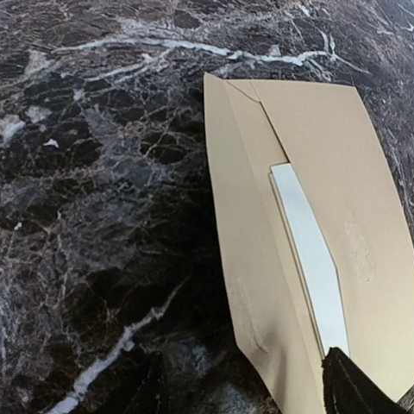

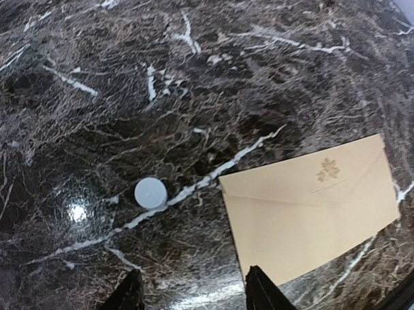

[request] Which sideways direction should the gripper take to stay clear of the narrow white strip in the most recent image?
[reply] Right
